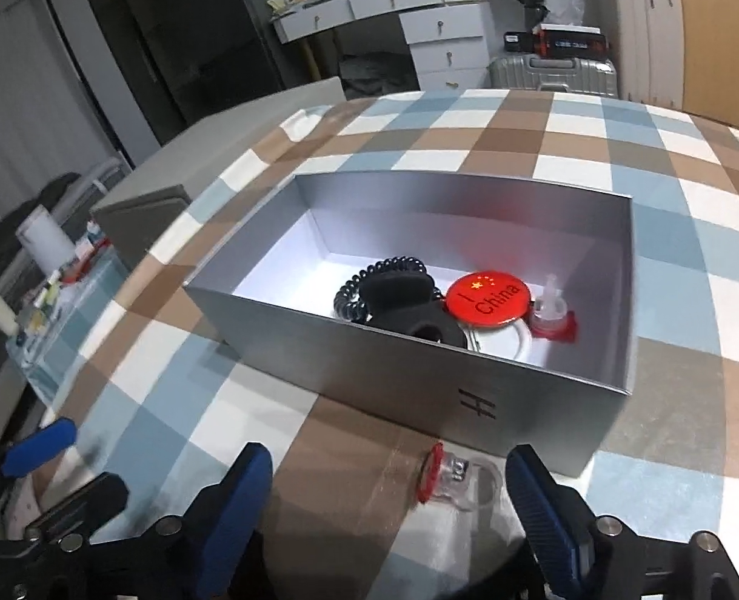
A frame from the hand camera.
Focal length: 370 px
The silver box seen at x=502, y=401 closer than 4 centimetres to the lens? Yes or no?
no

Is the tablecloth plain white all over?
No, it has a checked pattern of blue, brown and white.

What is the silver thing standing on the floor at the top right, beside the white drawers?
A suitcase

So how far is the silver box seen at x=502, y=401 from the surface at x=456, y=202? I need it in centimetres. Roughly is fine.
approx. 11 centimetres

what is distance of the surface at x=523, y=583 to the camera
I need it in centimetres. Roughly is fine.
approx. 9 centimetres

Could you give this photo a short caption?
Robot gripper beside a box of trinkets

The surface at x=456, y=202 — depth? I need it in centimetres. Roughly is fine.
approx. 17 centimetres

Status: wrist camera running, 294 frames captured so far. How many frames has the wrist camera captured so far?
It has captured 294 frames so far.

